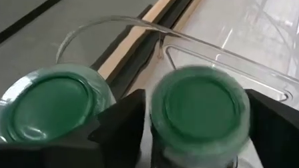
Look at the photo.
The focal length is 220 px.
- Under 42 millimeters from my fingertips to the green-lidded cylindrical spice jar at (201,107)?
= Yes.
